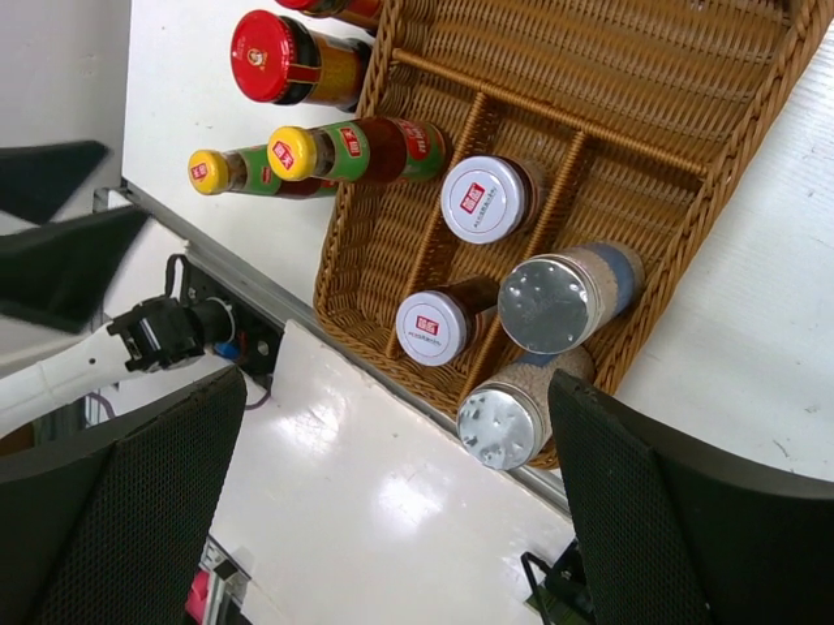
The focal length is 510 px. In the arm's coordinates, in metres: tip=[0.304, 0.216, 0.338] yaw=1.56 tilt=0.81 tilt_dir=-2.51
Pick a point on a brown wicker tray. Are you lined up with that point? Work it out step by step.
Brown wicker tray: pixel (644, 100)
Spot straight below the gripper: (566, 283)
Error right in the image ≈ 0.005 m
Error up in the image ≈ 0.114 m
Image right, in the arm's axes = (cos(yaw), sin(yaw)) = (cos(1.56), sin(1.56)) = (0.011, 1.000)
Image up, in the arm's axes = (-sin(yaw), cos(yaw)) = (-1.000, 0.011)
Move = error right · image right + error up · image up = 0.005 · (0.011, 1.000) + 0.114 · (-1.000, 0.011) = (-0.114, 0.006) m
Goal = tip + move = (0.304, 0.216) + (-0.114, 0.006) = (0.190, 0.222) m
Length of the move = √((-0.114)² + 0.006²) = 0.114 m
Lined up (within 0.02 m)? 0.114 ≥ 0.02, so no
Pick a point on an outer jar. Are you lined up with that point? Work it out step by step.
Outer jar: pixel (504, 429)
Spot straight below the gripper: (566, 283)
Error right in the image ≈ -0.032 m
Error up in the image ≈ -0.099 m
Image right, in the arm's axes = (cos(yaw), sin(yaw)) = (cos(1.56), sin(1.56)) = (0.011, 1.000)
Image up, in the arm's axes = (-sin(yaw), cos(yaw)) = (-1.000, 0.011)
Move = error right · image right + error up · image up = -0.032 · (0.011, 1.000) + (-0.099) · (-1.000, 0.011) = (0.099, -0.033) m
Goal = tip + move = (0.304, 0.216) + (0.099, -0.033) = (0.403, 0.183) m
Length of the move = √(0.099² + (-0.033)²) = 0.104 m
Lined up (within 0.02 m)? 0.104 ≥ 0.02, so no
